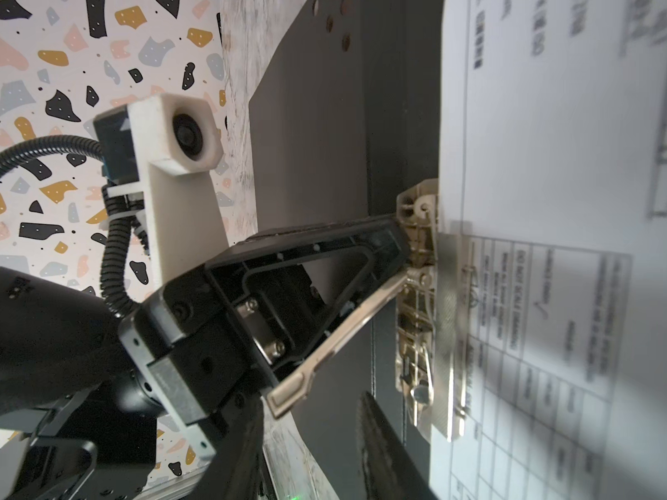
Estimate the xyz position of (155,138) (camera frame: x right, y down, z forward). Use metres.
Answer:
(-0.074, -0.044, 0.110)

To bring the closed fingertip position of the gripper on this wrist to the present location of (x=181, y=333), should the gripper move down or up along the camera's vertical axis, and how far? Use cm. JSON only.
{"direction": "up", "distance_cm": 2.1}

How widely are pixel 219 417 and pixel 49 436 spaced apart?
11.7cm

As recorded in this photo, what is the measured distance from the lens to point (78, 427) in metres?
0.148

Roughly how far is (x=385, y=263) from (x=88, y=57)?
1.848 ft

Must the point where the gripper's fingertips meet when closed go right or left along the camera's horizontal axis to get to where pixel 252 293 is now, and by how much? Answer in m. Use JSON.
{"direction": "left", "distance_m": 0.025}

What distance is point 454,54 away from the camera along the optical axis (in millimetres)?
89

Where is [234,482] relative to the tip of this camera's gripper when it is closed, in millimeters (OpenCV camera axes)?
(-12, -2, -34)

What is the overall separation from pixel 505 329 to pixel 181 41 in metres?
0.583

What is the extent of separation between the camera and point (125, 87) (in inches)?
16.78

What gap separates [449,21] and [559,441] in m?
0.115

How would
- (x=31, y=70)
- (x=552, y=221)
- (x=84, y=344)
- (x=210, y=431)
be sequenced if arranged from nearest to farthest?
1. (x=552, y=221)
2. (x=210, y=431)
3. (x=84, y=344)
4. (x=31, y=70)

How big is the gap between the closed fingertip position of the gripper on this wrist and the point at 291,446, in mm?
277

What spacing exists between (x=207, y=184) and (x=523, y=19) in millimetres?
132

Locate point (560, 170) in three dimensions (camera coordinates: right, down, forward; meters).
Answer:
(0.053, -0.018, 0.070)

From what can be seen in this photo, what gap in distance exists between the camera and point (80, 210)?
446 mm

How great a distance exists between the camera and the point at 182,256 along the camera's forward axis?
4.88 inches

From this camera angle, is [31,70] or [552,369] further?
[31,70]

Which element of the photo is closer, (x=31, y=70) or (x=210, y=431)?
(x=210, y=431)

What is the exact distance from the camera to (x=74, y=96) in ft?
1.314

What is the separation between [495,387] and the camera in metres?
0.090

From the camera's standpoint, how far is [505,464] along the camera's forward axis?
0.090m

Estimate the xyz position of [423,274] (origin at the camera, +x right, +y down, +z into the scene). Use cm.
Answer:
(3.2, 0.8, 10.5)

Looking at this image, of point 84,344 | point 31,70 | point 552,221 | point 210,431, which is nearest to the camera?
point 552,221

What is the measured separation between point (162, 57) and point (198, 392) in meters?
0.537

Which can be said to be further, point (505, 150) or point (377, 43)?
point (377, 43)

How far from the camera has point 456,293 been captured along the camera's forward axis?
9.7 cm
